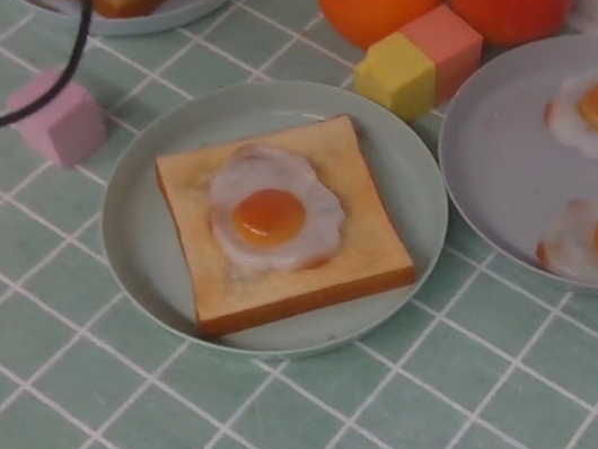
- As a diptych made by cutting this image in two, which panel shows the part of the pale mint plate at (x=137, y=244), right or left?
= left
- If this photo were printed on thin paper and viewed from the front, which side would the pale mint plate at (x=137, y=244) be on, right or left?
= left
